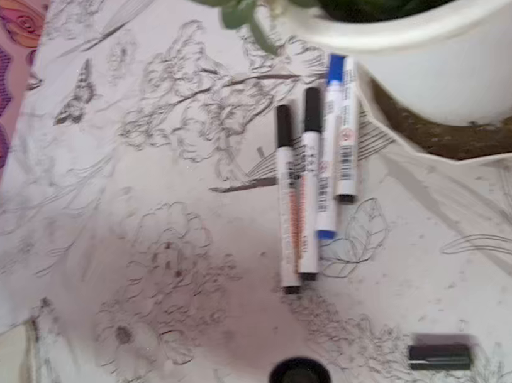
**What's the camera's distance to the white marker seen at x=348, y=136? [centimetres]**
30

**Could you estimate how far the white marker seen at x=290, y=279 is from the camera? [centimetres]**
30

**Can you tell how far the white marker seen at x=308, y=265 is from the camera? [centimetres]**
30

